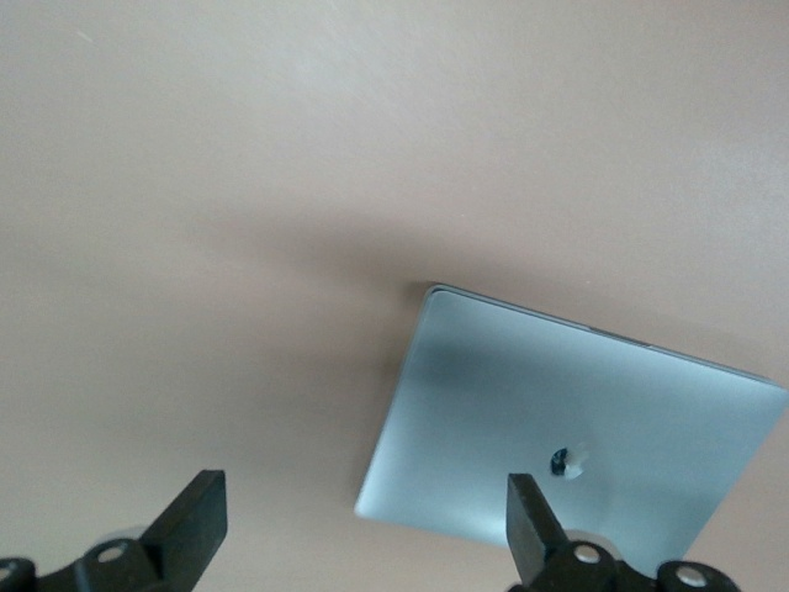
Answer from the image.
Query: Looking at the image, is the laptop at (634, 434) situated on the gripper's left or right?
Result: right
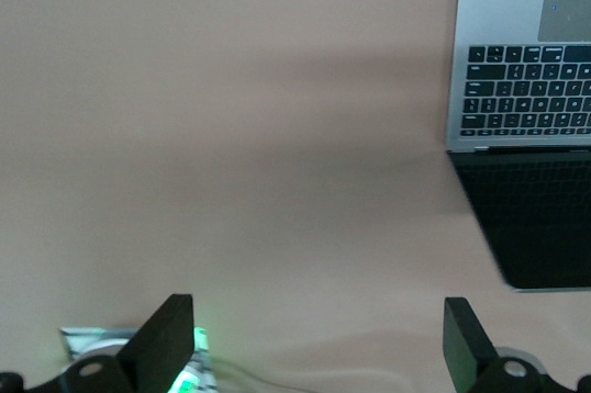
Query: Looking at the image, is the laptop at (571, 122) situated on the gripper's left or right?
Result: right
